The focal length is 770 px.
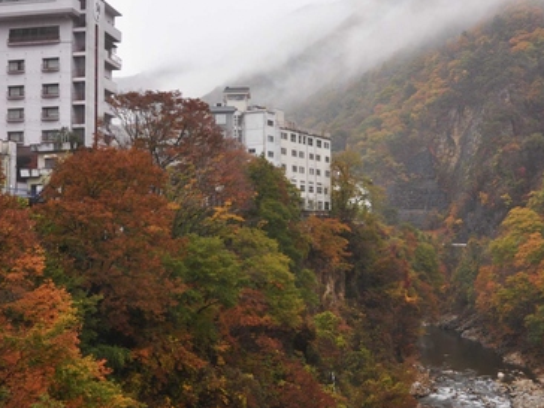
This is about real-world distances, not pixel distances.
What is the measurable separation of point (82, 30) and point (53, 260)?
30840 millimetres

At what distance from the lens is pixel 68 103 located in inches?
1968

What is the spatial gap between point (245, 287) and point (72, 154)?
9.75 meters

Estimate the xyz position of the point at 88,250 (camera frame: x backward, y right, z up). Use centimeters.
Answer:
(-2371, -567, -143)

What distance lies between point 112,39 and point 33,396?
41989 millimetres

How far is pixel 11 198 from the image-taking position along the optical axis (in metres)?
24.1

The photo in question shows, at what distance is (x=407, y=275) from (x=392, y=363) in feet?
47.1

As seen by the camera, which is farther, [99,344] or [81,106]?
[81,106]

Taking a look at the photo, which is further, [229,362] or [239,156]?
[239,156]

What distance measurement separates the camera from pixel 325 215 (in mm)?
65114

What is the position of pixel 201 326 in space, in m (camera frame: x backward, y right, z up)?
(-28.36, -2.62, -4.50)

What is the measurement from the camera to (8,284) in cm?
1930

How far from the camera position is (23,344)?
16900mm

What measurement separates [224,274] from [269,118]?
45.6 meters

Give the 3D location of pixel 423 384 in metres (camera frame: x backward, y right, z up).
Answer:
(-55.19, 10.73, -12.81)

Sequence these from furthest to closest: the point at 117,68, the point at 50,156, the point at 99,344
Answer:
the point at 117,68 > the point at 50,156 > the point at 99,344

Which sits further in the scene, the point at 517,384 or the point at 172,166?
the point at 517,384

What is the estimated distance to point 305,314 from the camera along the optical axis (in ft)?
140

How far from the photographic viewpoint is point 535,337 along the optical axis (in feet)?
200

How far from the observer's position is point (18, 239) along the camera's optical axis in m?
20.9

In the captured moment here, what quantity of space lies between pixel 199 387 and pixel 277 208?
66.1 feet

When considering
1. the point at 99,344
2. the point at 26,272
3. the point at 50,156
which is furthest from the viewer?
the point at 50,156

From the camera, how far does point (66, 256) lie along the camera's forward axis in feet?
77.6
